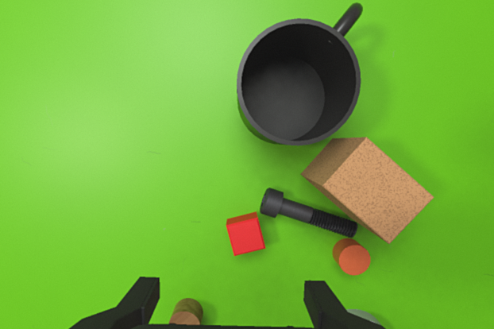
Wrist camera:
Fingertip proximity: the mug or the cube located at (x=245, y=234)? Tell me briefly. closer: the cube
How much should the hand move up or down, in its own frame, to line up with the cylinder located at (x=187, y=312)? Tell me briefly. I'd say 9.0 cm down.
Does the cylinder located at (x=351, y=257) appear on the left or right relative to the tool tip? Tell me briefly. Going by the photo, right.
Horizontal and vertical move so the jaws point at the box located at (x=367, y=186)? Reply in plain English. 9.0 cm to the right and 3.5 cm up to line up with the box located at (x=367, y=186).
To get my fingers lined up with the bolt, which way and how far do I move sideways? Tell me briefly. Roughly 6.3 cm to the right for the bolt.
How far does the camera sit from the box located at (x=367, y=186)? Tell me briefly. Close to 23.2 cm.
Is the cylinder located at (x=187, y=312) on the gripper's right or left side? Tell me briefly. I'd say left.
